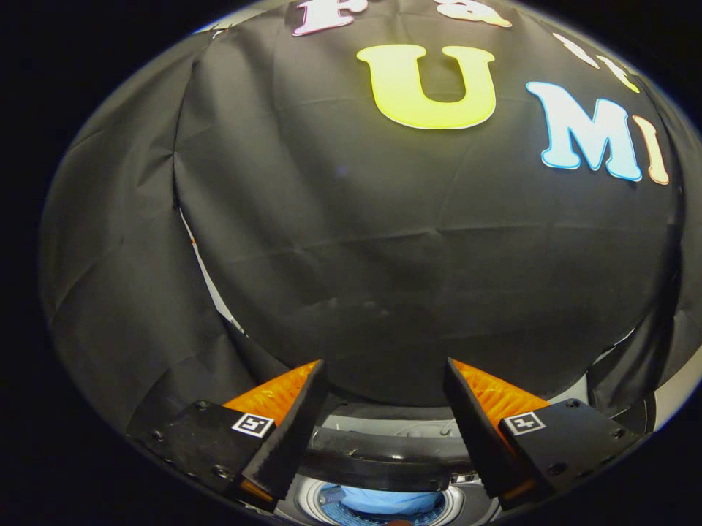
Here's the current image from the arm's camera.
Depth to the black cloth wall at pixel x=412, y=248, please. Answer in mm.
559 millimetres.
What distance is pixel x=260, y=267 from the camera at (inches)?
22.9 inches.
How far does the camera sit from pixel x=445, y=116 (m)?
0.418 metres.
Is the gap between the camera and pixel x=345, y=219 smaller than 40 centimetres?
No.
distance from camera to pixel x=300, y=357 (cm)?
71.2 centimetres.
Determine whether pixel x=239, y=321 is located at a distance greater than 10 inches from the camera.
Yes.
